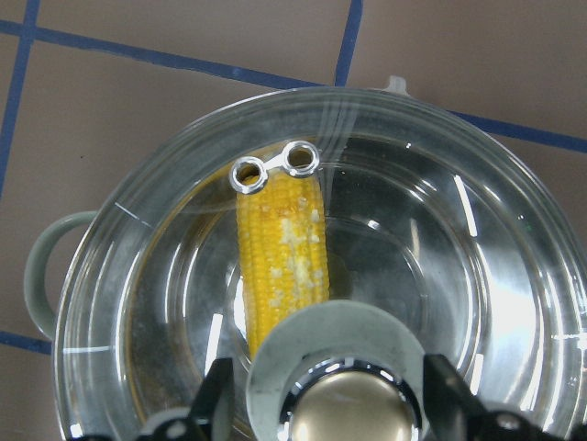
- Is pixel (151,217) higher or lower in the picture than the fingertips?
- Higher.
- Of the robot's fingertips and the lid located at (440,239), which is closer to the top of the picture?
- The lid located at (440,239).
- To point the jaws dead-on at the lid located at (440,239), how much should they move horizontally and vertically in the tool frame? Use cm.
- 7.7 cm to the right, then 3.5 cm up.
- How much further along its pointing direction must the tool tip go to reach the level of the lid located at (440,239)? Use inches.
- 4.2 in.
